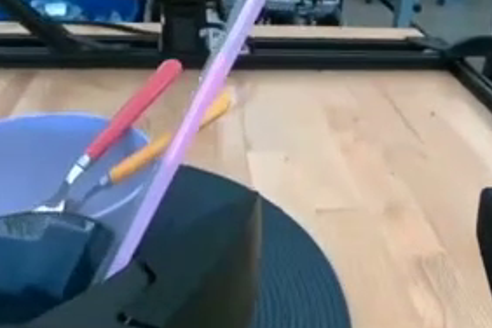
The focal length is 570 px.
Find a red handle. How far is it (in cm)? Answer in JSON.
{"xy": [168, 70], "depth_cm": 42.7}
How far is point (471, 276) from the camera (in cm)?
41.4
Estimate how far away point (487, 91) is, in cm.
70.5
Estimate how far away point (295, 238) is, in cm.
43.3
